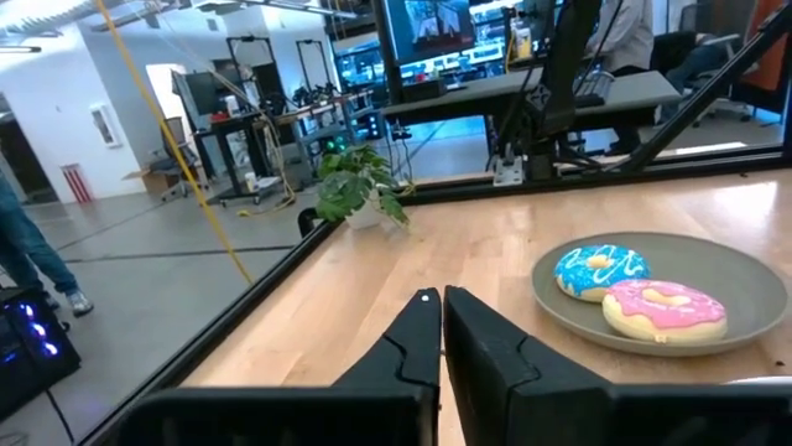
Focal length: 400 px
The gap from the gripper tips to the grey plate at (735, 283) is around 381mm.
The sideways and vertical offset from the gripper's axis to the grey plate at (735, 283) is 290mm to the right and 113mm down.
